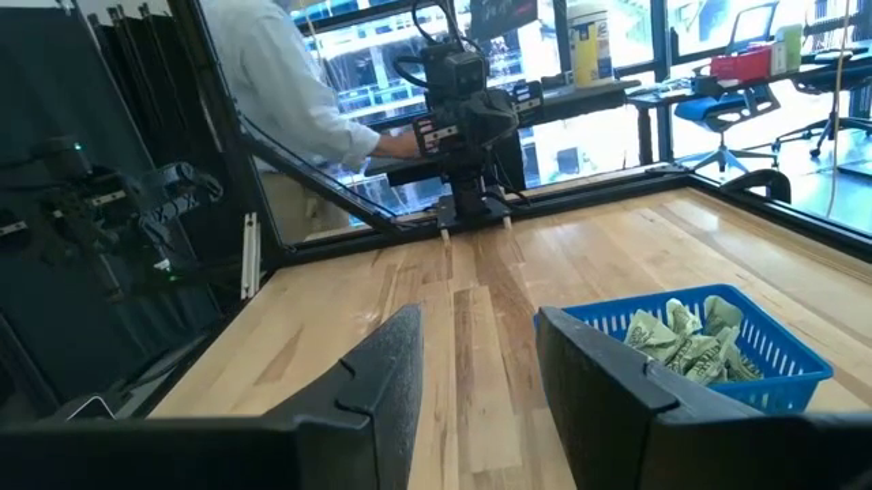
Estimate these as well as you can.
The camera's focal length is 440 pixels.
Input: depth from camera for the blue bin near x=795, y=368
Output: Close to 26.3cm.
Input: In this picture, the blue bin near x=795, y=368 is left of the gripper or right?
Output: Right for the blue bin near x=795, y=368.
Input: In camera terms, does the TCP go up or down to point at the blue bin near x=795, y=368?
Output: Down in the wrist-cam view.
